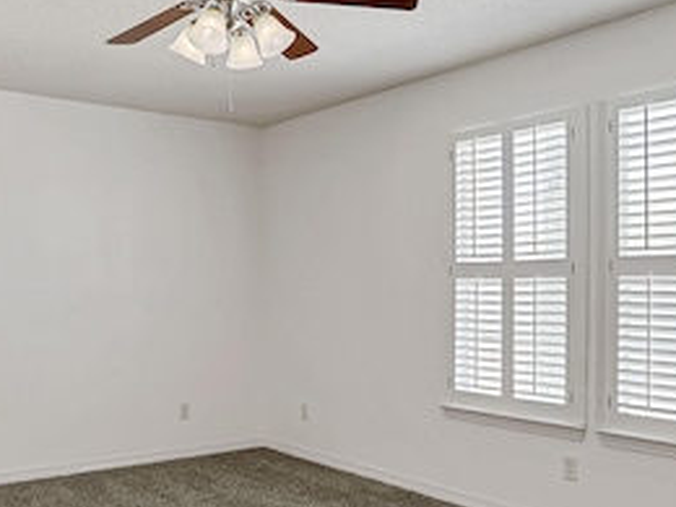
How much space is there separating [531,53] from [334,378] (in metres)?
2.61

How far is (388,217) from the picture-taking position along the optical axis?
17.5 feet

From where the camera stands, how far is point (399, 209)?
5.26 meters

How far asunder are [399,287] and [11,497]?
268 centimetres

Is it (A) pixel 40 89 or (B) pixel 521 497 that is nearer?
(B) pixel 521 497

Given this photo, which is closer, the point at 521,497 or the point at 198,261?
the point at 521,497

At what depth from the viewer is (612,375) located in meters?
3.87

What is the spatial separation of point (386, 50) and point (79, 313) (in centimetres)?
285

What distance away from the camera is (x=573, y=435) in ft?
13.4

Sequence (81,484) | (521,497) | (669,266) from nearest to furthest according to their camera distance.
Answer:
(669,266)
(521,497)
(81,484)

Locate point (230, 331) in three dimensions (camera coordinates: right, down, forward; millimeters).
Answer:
(-832, 612, 6433)

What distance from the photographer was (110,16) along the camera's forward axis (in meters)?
3.93

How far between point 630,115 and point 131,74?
288 cm

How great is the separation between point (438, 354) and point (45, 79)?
2.95m

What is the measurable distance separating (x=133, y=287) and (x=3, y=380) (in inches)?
42.4

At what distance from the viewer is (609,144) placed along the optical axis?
394cm

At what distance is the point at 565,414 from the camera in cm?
410

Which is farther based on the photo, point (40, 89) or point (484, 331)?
point (40, 89)

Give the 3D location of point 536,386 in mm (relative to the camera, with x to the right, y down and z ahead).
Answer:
(1043, 694, 4257)

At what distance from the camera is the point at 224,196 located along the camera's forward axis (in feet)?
21.2

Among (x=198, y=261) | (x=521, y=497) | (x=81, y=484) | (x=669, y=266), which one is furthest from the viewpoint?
(x=198, y=261)

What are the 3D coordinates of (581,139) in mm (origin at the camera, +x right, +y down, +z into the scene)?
(1216, -568, 4085)

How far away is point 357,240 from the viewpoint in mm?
5603
